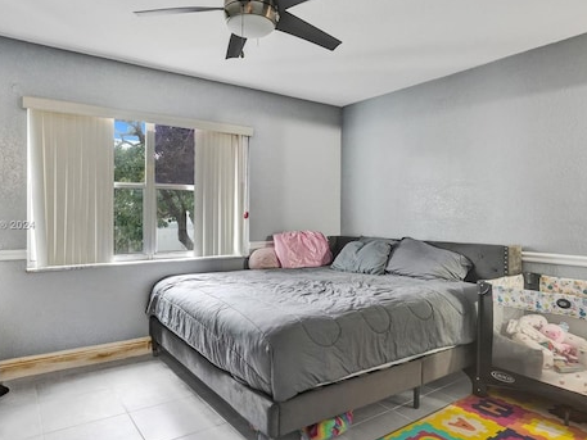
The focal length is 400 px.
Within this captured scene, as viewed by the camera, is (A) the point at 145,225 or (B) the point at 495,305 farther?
(A) the point at 145,225

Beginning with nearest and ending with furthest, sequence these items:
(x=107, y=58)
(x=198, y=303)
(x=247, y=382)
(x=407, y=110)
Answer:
1. (x=247, y=382)
2. (x=198, y=303)
3. (x=107, y=58)
4. (x=407, y=110)

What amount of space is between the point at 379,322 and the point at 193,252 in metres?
2.17

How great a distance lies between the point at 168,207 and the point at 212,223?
1.46ft

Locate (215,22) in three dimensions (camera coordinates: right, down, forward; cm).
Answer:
(-54, -135, 271)

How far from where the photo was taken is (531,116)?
326 centimetres

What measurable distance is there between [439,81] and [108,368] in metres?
3.95

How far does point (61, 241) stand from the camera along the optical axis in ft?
10.2

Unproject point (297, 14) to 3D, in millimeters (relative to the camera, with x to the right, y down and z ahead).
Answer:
(23, -1355, 2642)

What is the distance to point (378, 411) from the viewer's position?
8.23 ft

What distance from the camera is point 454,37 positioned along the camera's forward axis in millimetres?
3007

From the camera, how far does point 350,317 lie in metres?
2.19

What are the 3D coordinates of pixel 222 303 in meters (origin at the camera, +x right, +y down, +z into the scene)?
(-0.44, 0.52, 2.44)

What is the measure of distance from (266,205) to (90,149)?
1.79 metres

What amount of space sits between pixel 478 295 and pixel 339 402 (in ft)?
4.27

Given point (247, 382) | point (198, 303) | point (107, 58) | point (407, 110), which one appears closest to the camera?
point (247, 382)

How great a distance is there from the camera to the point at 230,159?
401 centimetres

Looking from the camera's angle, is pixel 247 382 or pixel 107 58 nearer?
pixel 247 382

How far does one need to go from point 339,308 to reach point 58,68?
9.42 feet

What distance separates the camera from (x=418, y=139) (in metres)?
4.10

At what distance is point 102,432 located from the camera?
86.3 inches

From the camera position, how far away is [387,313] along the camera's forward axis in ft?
7.76

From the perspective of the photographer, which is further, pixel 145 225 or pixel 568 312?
pixel 145 225
